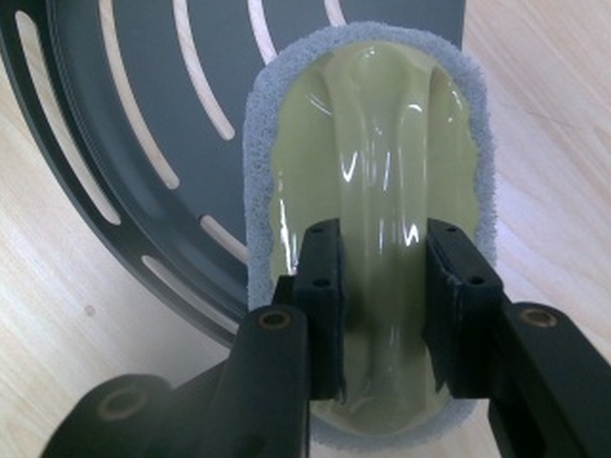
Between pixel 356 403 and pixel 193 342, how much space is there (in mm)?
160

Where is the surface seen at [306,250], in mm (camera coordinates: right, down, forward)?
(0, 5, 87)

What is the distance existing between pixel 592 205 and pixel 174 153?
223 mm

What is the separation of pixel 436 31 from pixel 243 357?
0.204m

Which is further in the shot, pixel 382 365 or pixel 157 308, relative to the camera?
pixel 157 308

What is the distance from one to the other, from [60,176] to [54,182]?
5.2 cm

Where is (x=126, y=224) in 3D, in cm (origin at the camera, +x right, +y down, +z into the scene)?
(-9.1, -0.2, 22.1)

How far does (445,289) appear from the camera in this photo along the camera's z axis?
0.078 metres

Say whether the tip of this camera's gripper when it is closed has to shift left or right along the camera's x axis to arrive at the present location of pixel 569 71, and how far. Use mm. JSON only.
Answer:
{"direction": "right", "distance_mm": 117}

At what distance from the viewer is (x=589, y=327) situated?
209mm

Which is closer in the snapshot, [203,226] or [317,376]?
[317,376]

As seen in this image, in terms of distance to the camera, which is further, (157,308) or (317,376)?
(157,308)

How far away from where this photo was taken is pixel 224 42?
22.2cm

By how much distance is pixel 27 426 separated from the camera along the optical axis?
250mm

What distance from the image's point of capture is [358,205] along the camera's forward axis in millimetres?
91

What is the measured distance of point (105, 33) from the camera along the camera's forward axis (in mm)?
229

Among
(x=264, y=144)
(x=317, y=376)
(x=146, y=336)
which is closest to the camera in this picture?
(x=317, y=376)

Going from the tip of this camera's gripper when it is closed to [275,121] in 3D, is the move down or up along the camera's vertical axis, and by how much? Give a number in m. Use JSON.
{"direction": "up", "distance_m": 0.036}

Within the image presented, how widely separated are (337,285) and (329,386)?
20mm

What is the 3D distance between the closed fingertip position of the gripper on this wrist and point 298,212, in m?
0.023

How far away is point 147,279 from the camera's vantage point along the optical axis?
0.645 ft

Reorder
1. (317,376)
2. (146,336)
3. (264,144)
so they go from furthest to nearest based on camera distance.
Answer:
(146,336) > (264,144) > (317,376)

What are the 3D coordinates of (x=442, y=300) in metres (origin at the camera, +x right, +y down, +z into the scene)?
(0.027, 0.014, 0.080)

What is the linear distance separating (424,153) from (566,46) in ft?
0.559

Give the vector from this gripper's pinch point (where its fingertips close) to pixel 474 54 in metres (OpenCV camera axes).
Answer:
(0.068, -0.097, 0.095)

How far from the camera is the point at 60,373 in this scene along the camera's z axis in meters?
0.246

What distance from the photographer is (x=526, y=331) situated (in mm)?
65
